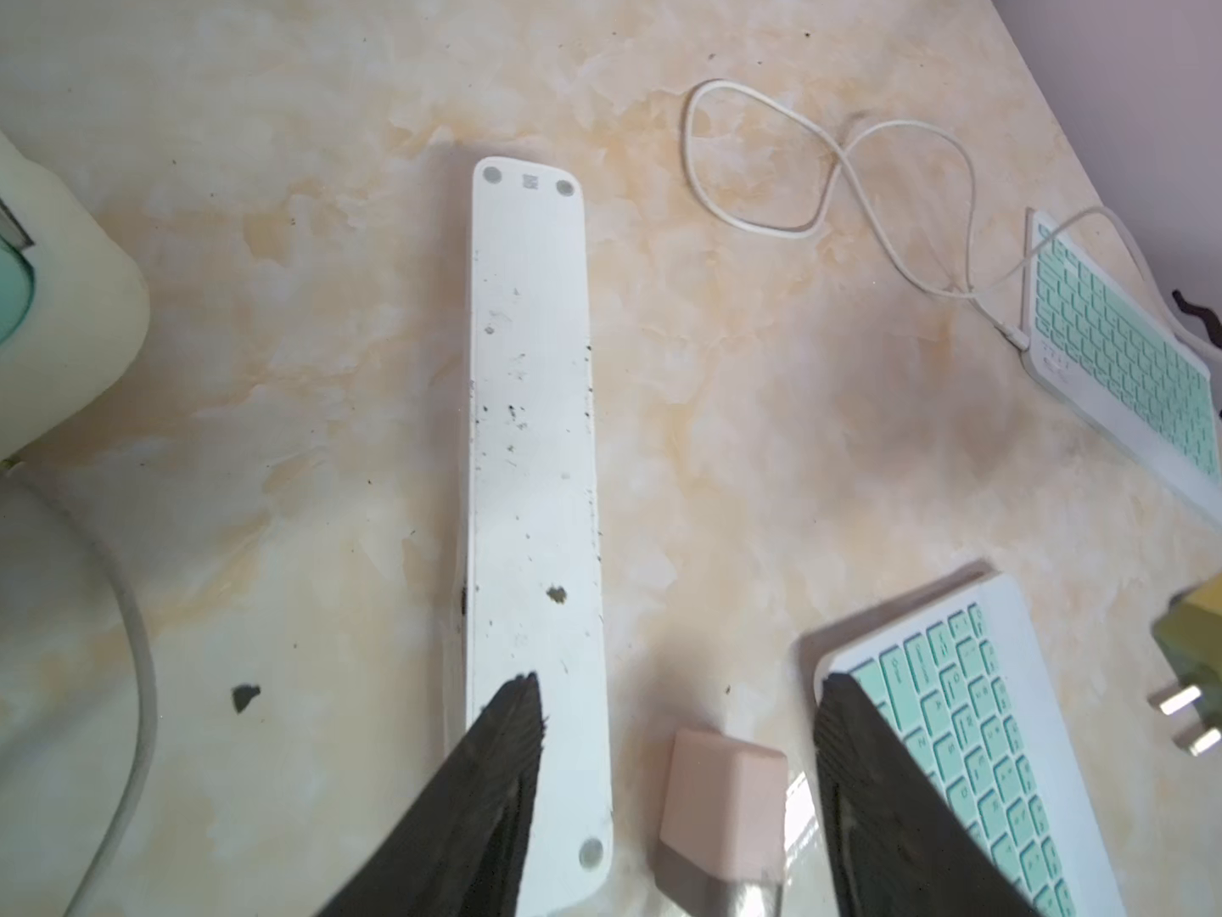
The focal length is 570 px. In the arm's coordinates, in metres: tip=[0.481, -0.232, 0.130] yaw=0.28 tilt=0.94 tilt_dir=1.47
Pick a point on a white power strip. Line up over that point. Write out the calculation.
White power strip: at (532, 624)
Spot straight below the gripper: (516, 672)
Error right in the picture ≈ -0.002 m
Error up in the picture ≈ 0.014 m
Picture right, in the arm's axes = (cos(yaw), sin(yaw)) = (cos(0.28), sin(0.28)) = (0.961, 0.276)
Picture up, in the arm's axes = (-sin(yaw), cos(yaw)) = (-0.276, 0.961)
Move = error right · picture right + error up · picture up = -0.002 · (0.961, 0.276) + 0.014 · (-0.276, 0.961) = (-0.006, 0.013) m
New position = tip + move = (0.481, -0.232) + (-0.006, 0.013) = (0.475, -0.219) m
Length of the move = √((-0.006)² + 0.013²) = 0.014 m
Lined up before moving (within 0.02 m)? 0.014 < 0.02, so yes
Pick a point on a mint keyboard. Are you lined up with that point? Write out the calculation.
Mint keyboard: at (933, 683)
Spot straight below the gripper: (516, 672)
Error right in the picture ≈ 0.194 m
Error up in the picture ≈ -0.010 m
Picture right, in the arm's axes = (cos(yaw), sin(yaw)) = (cos(0.28), sin(0.28)) = (0.961, 0.276)
Picture up, in the arm's axes = (-sin(yaw), cos(yaw)) = (-0.276, 0.961)
Move = error right · picture right + error up · picture up = 0.194 · (0.961, 0.276) + (-0.010) · (-0.276, 0.961) = (0.189, 0.044) m
New position = tip + move = (0.481, -0.232) + (0.189, 0.044) = (0.670, -0.188) m
Length of the move = √(0.189² + 0.044²) = 0.194 m
Lined up (within 0.02 m)? 0.194 ≥ 0.02, so no
